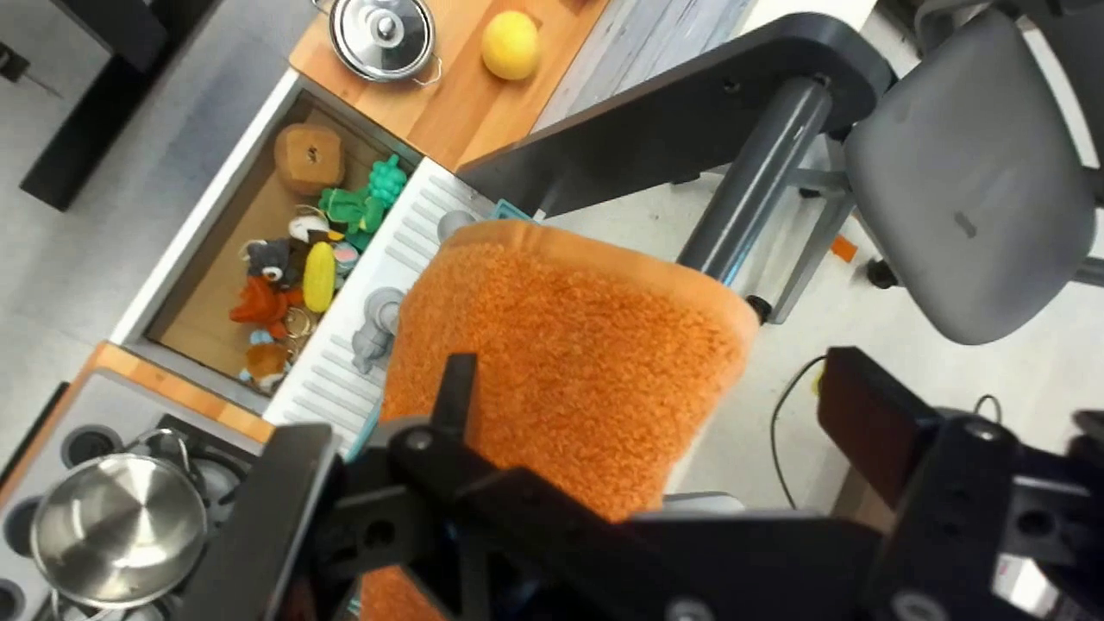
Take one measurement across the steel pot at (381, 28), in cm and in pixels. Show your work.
Real size ≈ 9.6 cm
Opposite edges: (332, 43), (434, 43)
Size in the image = 434 − 332 = 102 px
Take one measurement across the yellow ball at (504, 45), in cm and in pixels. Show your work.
Real size ≈ 5.8 cm
Opposite edges: (482, 45), (539, 45)
Size in the image = 539 − 482 = 57 px
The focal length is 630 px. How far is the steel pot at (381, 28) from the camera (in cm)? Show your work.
Depth = focal length × real size ÷ size in the image = 630 × 9.6 ÷ 102 = 59.3 cm
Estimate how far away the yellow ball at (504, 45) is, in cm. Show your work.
Depth = focal length × real size ÷ size in the image = 630 × 5.8 ÷ 57 = 64.1 cm
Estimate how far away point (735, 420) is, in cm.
151.3
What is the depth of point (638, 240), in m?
1.357
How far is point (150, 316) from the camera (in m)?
0.629
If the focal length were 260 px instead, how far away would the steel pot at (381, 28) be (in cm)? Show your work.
Depth = focal length × real size ÷ size in the image = 260 × 9.6 ÷ 102 = 24.5 cm
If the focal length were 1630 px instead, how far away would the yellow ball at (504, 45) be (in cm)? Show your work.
Depth = focal length × real size ÷ size in the image = 1630 × 5.8 ÷ 57 = 165.9 cm
